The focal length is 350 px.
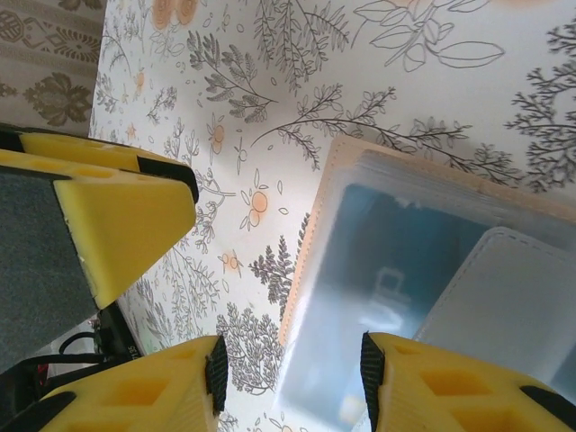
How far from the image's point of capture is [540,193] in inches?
3.95

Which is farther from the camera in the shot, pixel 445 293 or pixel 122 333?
pixel 122 333

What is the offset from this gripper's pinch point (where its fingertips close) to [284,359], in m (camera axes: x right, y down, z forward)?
(-0.004, 0.038, 0.086)

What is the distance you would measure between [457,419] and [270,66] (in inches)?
6.79

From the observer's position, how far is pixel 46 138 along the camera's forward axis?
12.5 cm

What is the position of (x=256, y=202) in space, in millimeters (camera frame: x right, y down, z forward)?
(-19, -8, 194)

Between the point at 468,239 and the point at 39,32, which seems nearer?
the point at 468,239

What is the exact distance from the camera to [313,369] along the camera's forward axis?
0.544 feet

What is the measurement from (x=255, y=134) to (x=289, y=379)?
0.13 m

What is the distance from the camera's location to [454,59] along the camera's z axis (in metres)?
0.12

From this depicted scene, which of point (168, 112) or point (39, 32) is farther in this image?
point (39, 32)

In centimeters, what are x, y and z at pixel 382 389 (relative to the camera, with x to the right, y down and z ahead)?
(2.0, 3.8, 7.6)

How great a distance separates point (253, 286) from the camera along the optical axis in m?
0.20

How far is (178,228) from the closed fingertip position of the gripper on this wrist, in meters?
0.05

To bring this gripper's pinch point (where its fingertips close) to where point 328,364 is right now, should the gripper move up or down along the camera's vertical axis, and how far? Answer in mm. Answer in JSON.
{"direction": "down", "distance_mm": 31}

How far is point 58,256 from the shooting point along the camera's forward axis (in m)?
0.09

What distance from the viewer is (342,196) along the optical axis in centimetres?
14.2

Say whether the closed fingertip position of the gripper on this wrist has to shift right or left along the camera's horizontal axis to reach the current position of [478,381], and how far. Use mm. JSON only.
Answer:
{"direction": "right", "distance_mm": 34}

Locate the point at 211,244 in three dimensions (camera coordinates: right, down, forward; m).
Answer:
(-0.052, 0.019, 0.228)

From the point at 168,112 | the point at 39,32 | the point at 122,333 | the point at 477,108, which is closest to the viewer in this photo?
the point at 477,108

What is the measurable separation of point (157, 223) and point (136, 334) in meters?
0.27

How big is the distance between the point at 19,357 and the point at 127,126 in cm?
28.1

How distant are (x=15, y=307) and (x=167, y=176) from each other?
0.07 metres

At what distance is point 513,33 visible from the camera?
104 mm

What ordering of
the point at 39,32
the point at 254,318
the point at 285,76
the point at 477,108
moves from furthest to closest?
the point at 39,32 → the point at 254,318 → the point at 285,76 → the point at 477,108

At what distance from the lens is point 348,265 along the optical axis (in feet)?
0.47

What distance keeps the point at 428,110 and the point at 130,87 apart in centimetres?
29.3
